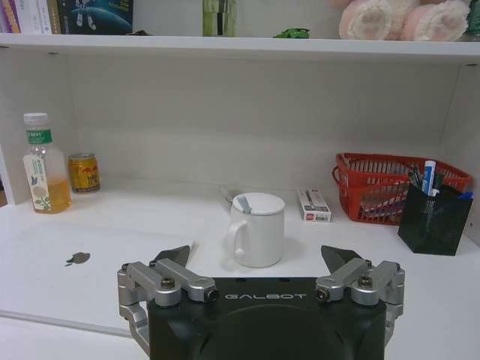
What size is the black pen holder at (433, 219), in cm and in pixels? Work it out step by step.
Physical size ~ 12.7 cm
Edge pixels: (426, 252), (442, 186)
Size in the image = sqrt((442 - 426)**2 + (252 - 186)**2) = 68 px
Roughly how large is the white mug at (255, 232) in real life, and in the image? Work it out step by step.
Physical size ~ 11.9 cm
Edge pixels: (252, 266), (260, 193)
Size in the image = sqrt((260 - 252)**2 + (266 - 193)**2) = 73 px
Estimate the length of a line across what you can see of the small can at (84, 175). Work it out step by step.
Physical size ~ 9.3 cm
Edge pixels: (81, 153), (86, 191)
Size in the image = sqrt((86 - 81)**2 + (191 - 153)**2) = 38 px
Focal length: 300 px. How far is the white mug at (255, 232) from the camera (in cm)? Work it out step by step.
Depth = focal length * physical size / size in the image = 300 * 11.9 / 73 = 48.9 cm
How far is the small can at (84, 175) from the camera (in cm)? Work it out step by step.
Depth = focal length * physical size / size in the image = 300 * 9.3 / 38 = 73.4 cm
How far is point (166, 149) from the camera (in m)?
0.814
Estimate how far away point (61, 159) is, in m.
0.620
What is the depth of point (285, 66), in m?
0.705
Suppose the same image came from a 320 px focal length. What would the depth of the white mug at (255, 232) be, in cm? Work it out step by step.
Depth = focal length * physical size / size in the image = 320 * 11.9 / 73 = 52.2 cm
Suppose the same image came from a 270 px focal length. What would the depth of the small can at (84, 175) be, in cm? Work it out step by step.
Depth = focal length * physical size / size in the image = 270 * 9.3 / 38 = 66.1 cm
